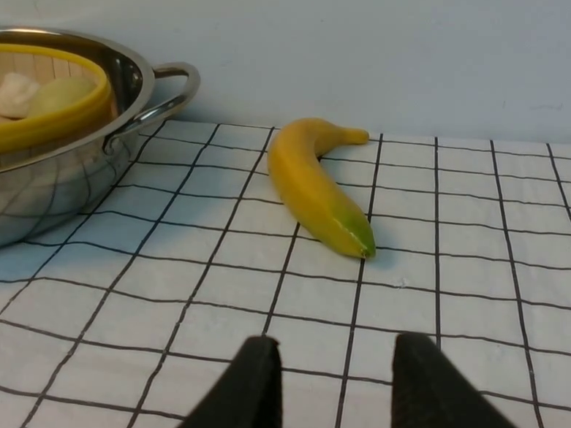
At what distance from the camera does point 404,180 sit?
0.513 metres

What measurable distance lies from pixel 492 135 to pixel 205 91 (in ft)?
0.835

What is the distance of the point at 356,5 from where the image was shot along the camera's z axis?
0.521 m

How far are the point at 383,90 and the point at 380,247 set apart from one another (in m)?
0.179

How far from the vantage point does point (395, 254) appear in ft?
1.403

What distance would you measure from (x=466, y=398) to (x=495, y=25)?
47.9 centimetres

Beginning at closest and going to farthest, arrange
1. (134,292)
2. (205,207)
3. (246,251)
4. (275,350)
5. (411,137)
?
(275,350) → (134,292) → (246,251) → (205,207) → (411,137)

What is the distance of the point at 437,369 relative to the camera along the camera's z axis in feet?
0.324

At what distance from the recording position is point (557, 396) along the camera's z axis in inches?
12.67

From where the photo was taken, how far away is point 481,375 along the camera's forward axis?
1.097 feet

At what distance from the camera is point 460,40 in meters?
0.525

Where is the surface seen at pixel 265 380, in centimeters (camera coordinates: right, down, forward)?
(-0.3, 2.4, 9.7)

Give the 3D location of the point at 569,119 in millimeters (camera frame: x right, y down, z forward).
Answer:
(240, -80, 551)

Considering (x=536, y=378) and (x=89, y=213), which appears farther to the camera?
(x=89, y=213)

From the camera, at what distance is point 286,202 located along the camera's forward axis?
1.508 ft

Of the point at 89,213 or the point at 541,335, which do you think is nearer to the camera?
the point at 541,335

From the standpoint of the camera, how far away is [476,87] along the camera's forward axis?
546 millimetres

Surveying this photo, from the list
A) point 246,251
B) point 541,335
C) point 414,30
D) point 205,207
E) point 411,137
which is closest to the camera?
point 541,335

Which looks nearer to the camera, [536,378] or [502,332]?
[536,378]

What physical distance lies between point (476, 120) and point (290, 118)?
162 mm

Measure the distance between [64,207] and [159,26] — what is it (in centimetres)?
19.8

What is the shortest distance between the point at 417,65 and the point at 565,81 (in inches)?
4.74

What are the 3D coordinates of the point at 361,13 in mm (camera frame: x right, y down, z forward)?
(60, -160, 525)
